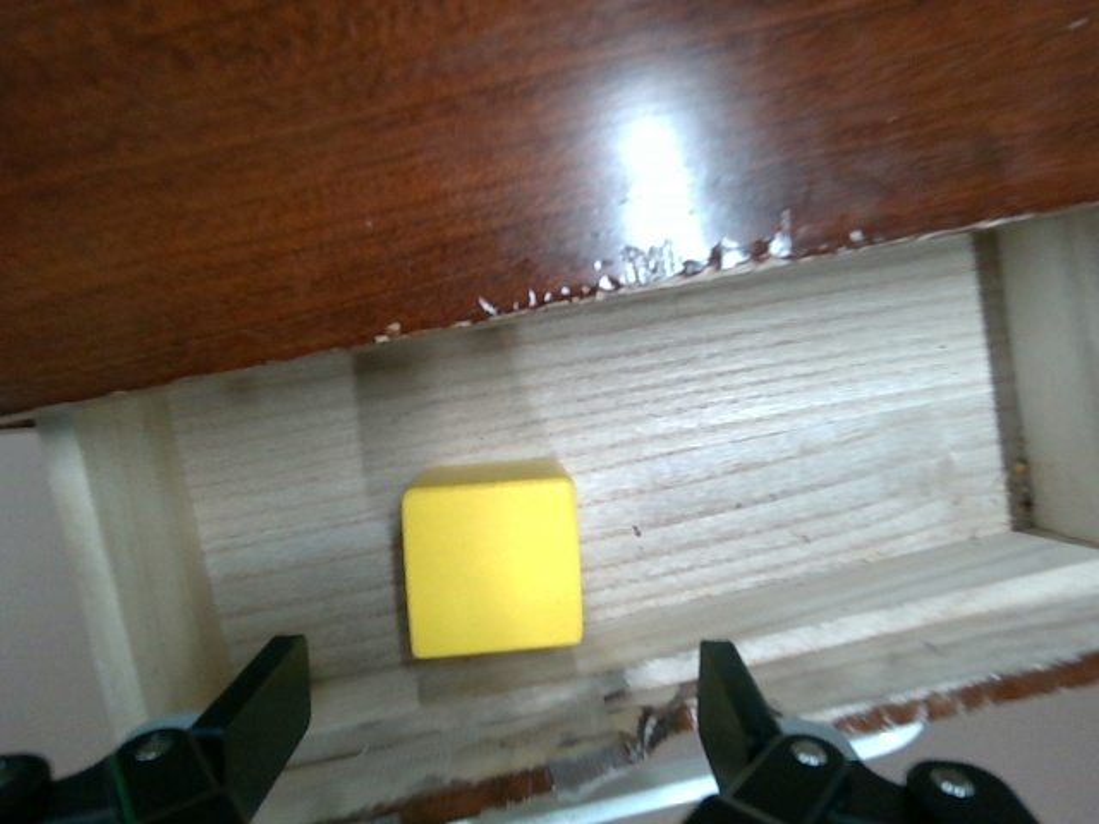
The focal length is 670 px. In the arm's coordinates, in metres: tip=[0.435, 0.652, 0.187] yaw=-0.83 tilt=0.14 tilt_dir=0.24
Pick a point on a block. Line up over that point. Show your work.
Block: pixel (490, 563)
Spot straight below the gripper: (509, 621)
Error right in the picture ≈ -0.005 m
Error up in the picture ≈ 0.017 m
Picture right, in the arm's axes = (cos(yaw), sin(yaw)) = (cos(-0.83), sin(-0.83)) = (0.675, -0.738)
Picture up, in the arm's axes = (-sin(yaw), cos(yaw)) = (0.738, 0.675)
Move = error right × picture right + error up × picture up = -0.005 × (0.675, -0.738) + 0.017 × (0.738, 0.675) = (0.009, 0.015) m
Goal = tip + move = (0.435, 0.652) + (0.009, 0.015) = (0.444, 0.667) m
Distance to move = √(0.009² + 0.015²) = 0.017 m
Lined up already (within 0.02 m)? 0.017 < 0.02, so yes
